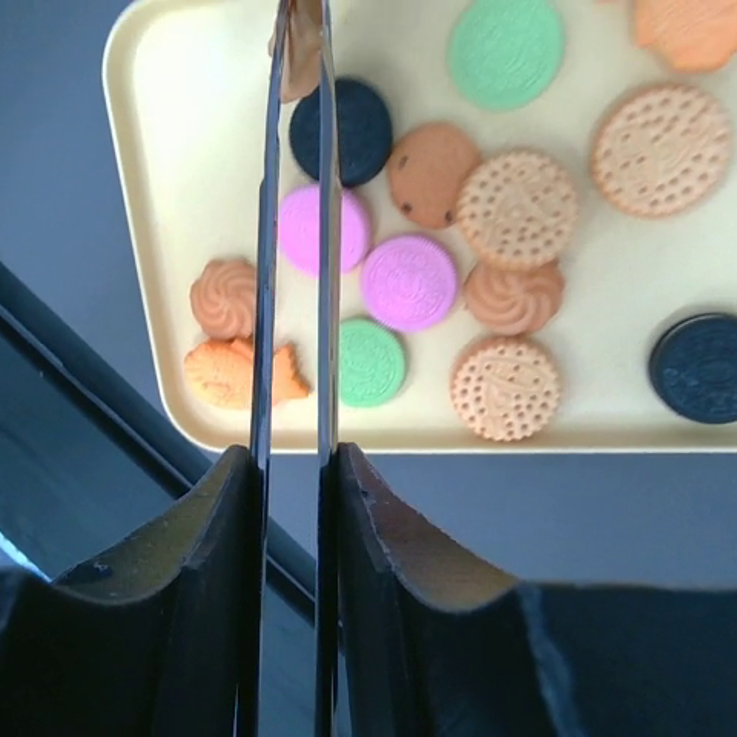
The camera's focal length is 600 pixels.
<question>Viewing this photo on a small screen that starts at the top and scrolls down, which of the black cookie near (713, 364) or the dotted cookie near (518, 200) comes into view last?</question>
<answer>The black cookie</answer>
<question>Would the black cookie near (713, 364) have to move rightward in the image to sit directly above or below the dotted cookie near (518, 200)?</question>
<answer>No</answer>
<question>To drag the black cookie near (713, 364) away from the centre of the photo, which way should it be pulled, left or right?</question>
<answer>Right</answer>
